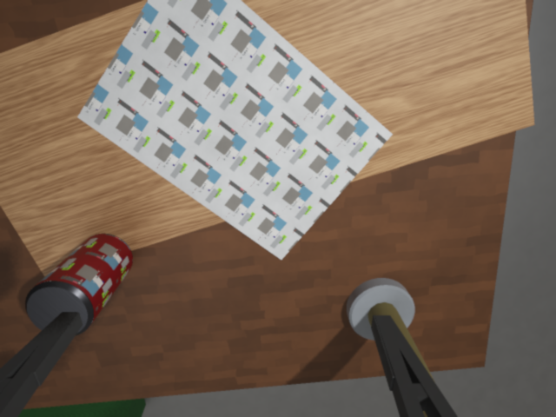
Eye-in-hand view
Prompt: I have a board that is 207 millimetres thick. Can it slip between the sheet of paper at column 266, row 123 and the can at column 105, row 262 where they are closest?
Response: No.

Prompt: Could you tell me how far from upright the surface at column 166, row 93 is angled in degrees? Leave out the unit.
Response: 90

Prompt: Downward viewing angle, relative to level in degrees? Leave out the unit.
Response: 70

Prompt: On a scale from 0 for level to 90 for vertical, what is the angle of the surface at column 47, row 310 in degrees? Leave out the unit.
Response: 0

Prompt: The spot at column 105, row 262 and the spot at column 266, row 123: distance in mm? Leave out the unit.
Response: 241

